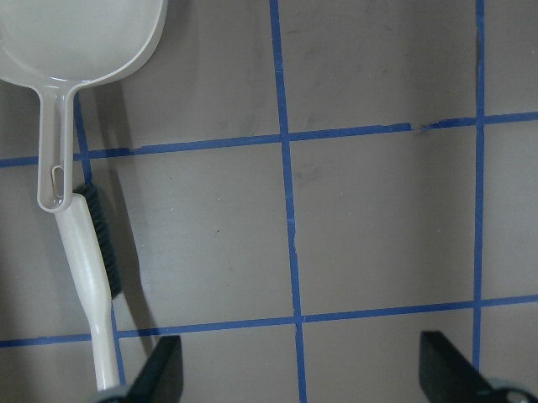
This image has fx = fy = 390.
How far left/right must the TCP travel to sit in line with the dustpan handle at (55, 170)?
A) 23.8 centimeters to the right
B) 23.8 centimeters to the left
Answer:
B)
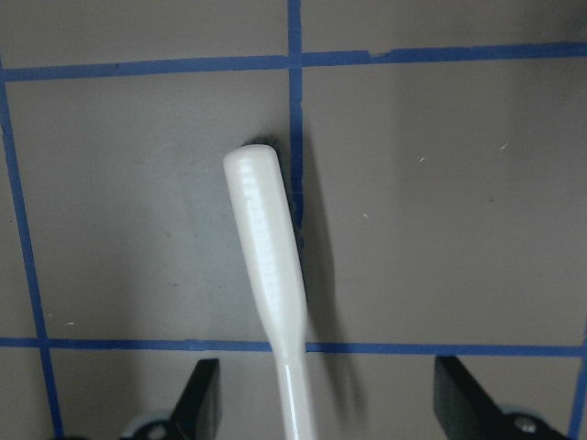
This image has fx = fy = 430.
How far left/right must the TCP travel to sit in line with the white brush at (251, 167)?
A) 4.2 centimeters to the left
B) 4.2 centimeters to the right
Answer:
A)
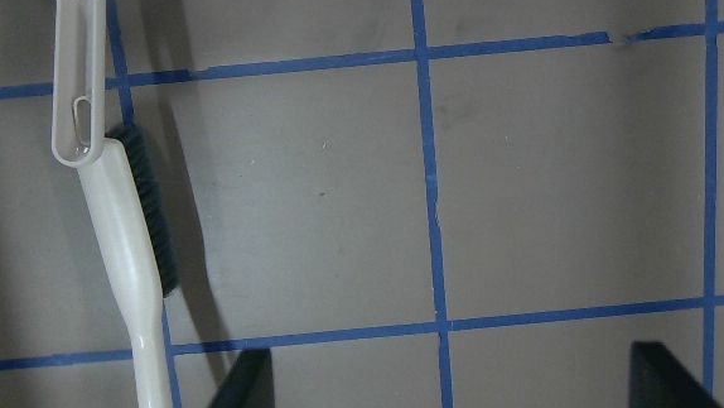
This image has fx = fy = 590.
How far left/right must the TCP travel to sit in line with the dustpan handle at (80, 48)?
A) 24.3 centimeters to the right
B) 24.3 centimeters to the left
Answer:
B)
